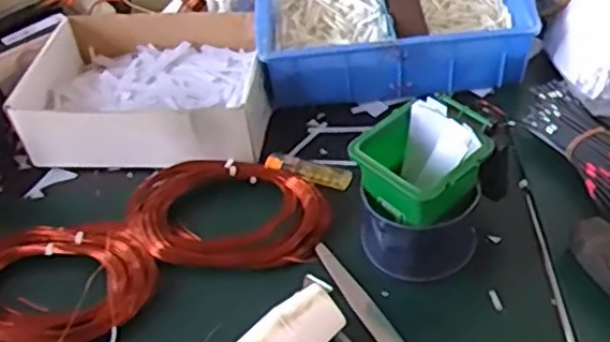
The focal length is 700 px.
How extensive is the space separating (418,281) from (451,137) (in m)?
0.13

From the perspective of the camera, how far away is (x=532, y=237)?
0.62m

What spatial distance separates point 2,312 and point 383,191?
353 mm

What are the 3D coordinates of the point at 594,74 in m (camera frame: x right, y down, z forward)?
(0.275, -0.092, 0.648)

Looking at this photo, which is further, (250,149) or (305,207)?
(250,149)

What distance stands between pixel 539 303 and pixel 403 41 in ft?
0.97

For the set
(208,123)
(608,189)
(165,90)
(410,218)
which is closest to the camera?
(410,218)

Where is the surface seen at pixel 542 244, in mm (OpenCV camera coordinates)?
(211, 66, 612)

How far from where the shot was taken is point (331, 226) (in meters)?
0.65

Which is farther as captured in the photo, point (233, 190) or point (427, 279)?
point (233, 190)

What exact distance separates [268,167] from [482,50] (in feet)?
0.83

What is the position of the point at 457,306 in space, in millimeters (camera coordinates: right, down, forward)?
(126, 112, 578)

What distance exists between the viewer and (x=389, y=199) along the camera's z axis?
569mm

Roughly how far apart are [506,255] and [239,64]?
1.225 ft

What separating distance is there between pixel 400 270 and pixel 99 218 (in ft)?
1.00

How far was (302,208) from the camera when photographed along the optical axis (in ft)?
2.11

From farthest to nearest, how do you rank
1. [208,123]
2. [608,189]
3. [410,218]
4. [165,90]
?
1. [165,90]
2. [208,123]
3. [608,189]
4. [410,218]

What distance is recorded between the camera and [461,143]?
1.797ft

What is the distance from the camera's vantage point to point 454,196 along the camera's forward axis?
542mm

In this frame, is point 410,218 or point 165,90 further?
point 165,90

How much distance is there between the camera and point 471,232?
0.62 metres

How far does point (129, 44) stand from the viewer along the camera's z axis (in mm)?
831

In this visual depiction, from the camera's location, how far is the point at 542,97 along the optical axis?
2.228 feet
